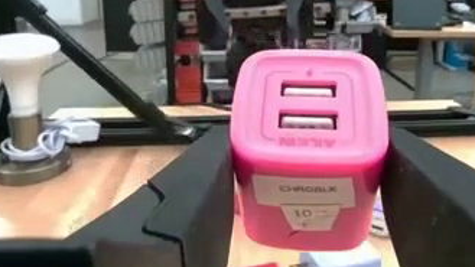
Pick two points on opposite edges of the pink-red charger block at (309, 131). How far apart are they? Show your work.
Actual size ~ 5.1 cm
Edge pixels: (309, 49), (309, 256)
Size in the image = 256 - 49 = 207 px
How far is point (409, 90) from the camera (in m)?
3.723
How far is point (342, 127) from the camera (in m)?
0.099
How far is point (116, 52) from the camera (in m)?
4.645
